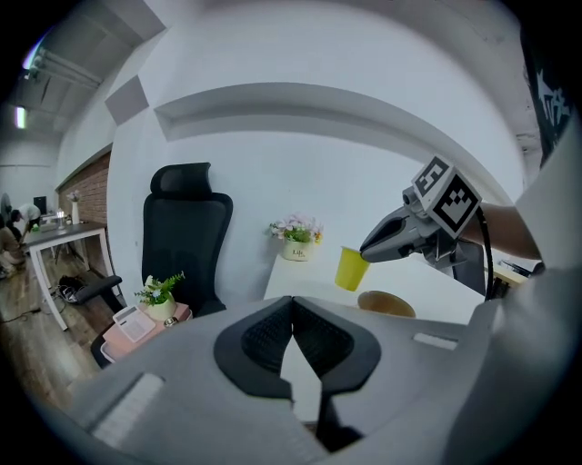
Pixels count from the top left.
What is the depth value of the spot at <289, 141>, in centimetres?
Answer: From the lens, the spot at <289, 141> is about 57.4 cm away.
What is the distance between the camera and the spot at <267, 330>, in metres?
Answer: In this image, the depth of the spot at <267, 330> is roughly 0.074 m.
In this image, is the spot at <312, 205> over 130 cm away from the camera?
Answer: No
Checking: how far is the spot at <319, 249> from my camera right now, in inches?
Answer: The spot at <319, 249> appears at a camera distance of 25.8 in.
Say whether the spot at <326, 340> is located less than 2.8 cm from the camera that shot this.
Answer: No
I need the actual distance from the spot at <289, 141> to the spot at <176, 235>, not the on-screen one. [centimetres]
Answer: The spot at <289, 141> and the spot at <176, 235> are 67.7 cm apart.
